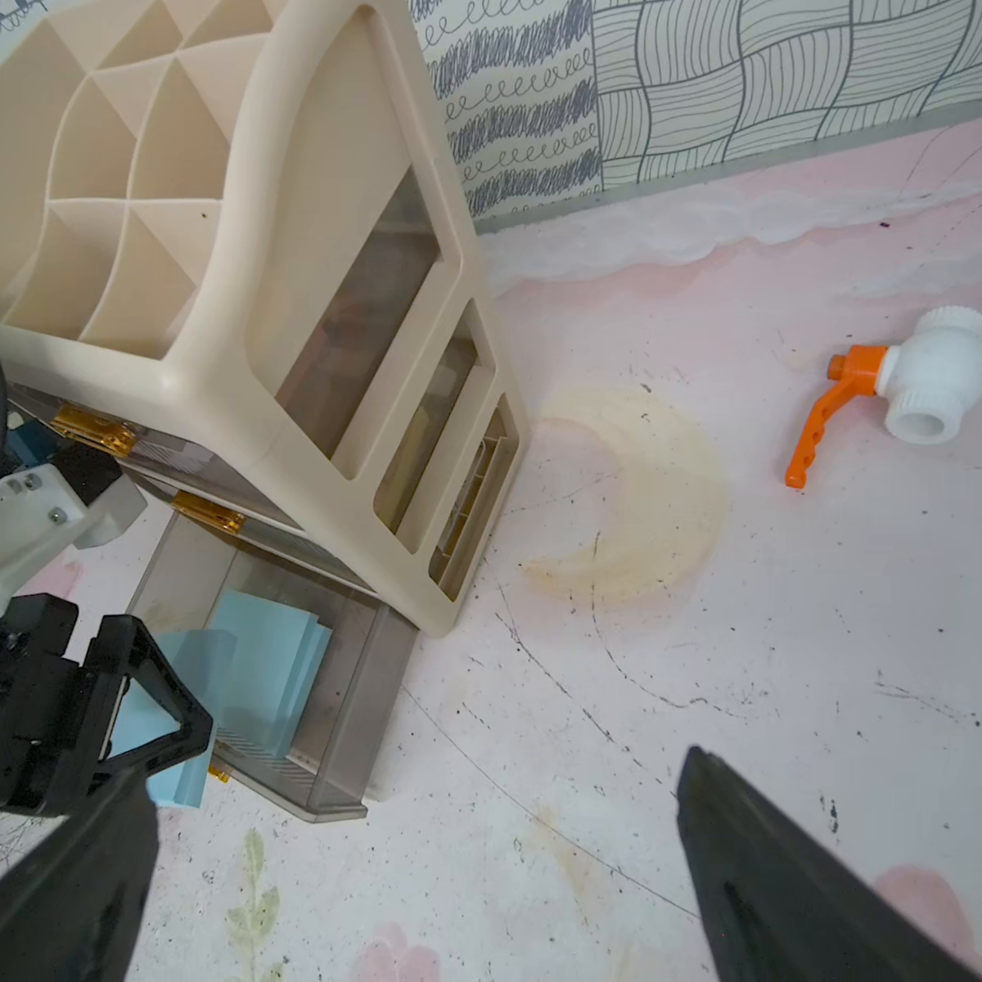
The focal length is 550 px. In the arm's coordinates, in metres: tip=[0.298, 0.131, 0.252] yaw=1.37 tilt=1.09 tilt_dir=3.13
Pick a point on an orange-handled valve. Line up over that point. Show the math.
Orange-handled valve: pixel (935, 375)
Where the gripper would land: (567, 850)
Gap right in the image ≈ 0.221 m
Gap up in the image ≈ 0.194 m
Image right, in the arm's axes = (cos(yaw), sin(yaw)) = (cos(1.37), sin(1.37)) = (0.199, 0.980)
Image up, in the arm's axes = (-sin(yaw), cos(yaw)) = (-0.980, 0.199)
Move = gap right * image right + gap up * image up = 0.221 * (0.199, 0.980) + 0.194 * (-0.980, 0.199) = (-0.146, 0.255) m
New position = tip + move = (0.298, 0.131) + (-0.146, 0.255) = (0.152, 0.386) m
Distance to move = sqrt((-0.146)^2 + 0.255^2) = 0.294 m
Lined up before moving (within 0.02 m)? 0.294 >= 0.02, so no
